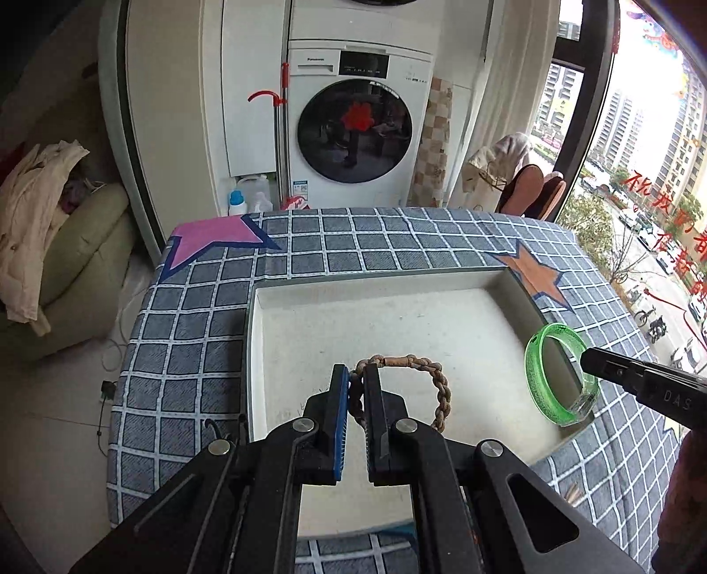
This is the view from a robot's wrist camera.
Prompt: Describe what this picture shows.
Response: A black gripper holds a brown beaded bracelet over a shallow pale tray on a cloth-covered table, while another black tool at the right holds a green ring, with a front-loading machine and a window behind.

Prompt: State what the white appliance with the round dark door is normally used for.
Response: It is normally used for washing clothes.

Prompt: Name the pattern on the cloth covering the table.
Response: A grid of white lines with colored stars

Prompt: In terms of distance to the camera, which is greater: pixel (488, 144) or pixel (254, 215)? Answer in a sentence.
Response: I think pixel (488, 144).

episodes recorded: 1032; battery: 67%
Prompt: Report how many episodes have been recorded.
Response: 1032 episodes

